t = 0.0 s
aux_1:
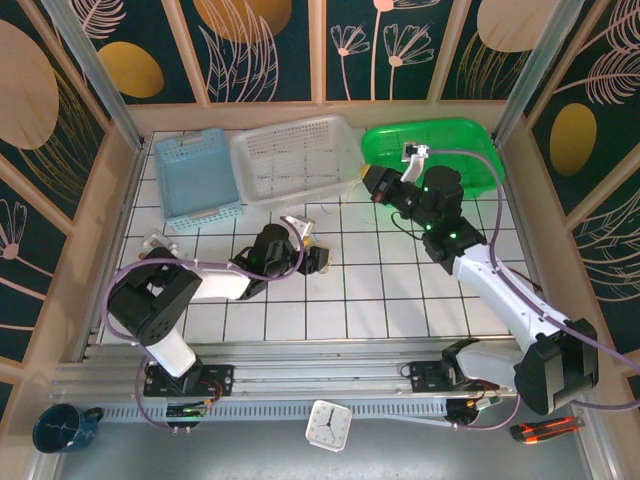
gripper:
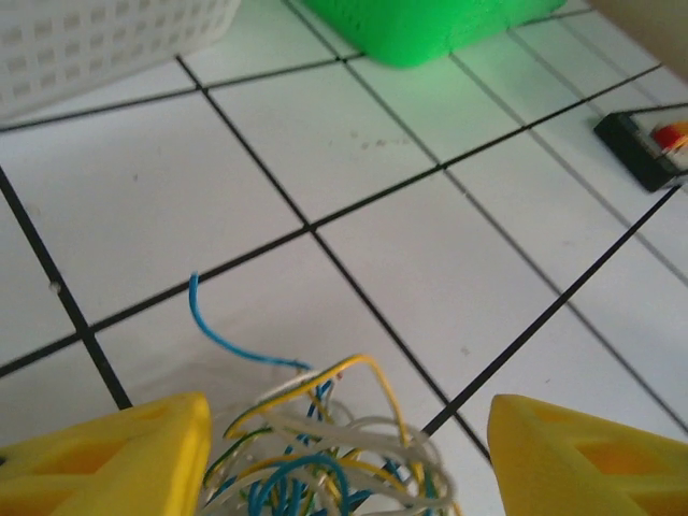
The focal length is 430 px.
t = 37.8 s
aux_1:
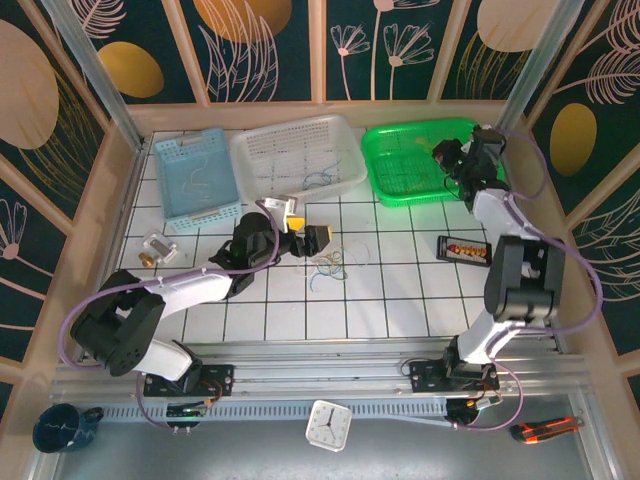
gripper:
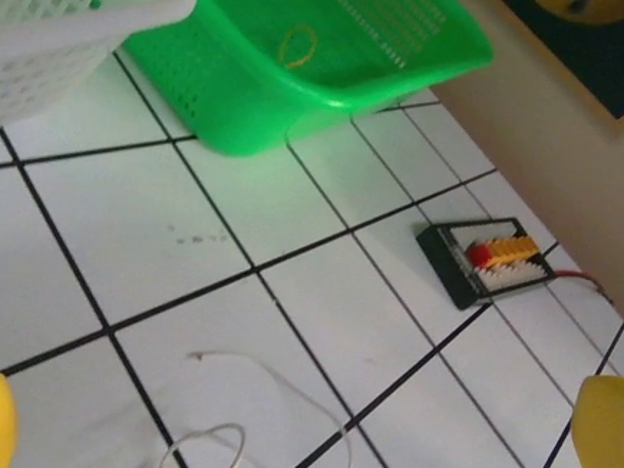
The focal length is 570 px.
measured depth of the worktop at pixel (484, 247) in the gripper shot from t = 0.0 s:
229 millimetres.
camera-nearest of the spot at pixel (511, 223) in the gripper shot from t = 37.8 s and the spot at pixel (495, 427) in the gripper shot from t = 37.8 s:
The spot at pixel (495, 427) in the gripper shot from t = 37.8 s.
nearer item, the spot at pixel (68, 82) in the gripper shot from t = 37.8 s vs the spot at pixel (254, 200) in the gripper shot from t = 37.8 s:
The spot at pixel (68, 82) in the gripper shot from t = 37.8 s.
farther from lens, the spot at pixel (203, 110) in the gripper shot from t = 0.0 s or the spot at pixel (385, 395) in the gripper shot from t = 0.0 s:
The spot at pixel (203, 110) in the gripper shot from t = 0.0 s.
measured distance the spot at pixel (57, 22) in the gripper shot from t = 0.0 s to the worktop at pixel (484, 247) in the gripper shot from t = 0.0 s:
209 millimetres.
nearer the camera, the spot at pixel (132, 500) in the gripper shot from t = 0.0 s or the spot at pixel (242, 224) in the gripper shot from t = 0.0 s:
The spot at pixel (132, 500) in the gripper shot from t = 0.0 s.
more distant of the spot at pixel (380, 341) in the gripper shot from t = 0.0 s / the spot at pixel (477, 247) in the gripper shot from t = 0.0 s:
The spot at pixel (477, 247) in the gripper shot from t = 0.0 s.
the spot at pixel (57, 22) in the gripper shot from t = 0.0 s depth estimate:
149 millimetres.
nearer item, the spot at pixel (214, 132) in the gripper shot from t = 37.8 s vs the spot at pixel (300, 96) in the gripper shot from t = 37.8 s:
The spot at pixel (300, 96) in the gripper shot from t = 37.8 s.
